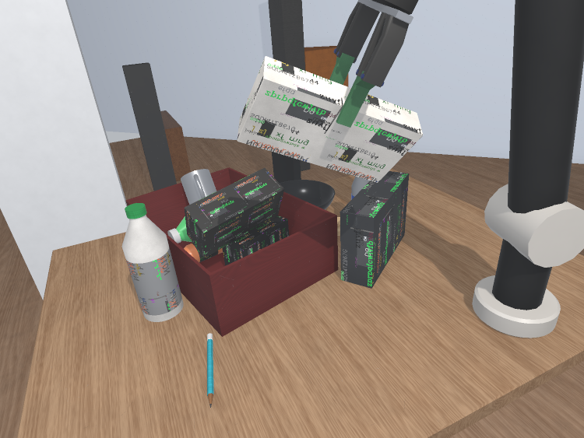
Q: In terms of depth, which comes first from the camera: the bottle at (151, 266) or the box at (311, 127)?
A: The box.
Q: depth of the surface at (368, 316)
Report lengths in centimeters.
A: 63.5 cm.
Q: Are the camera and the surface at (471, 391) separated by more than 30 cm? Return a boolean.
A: True
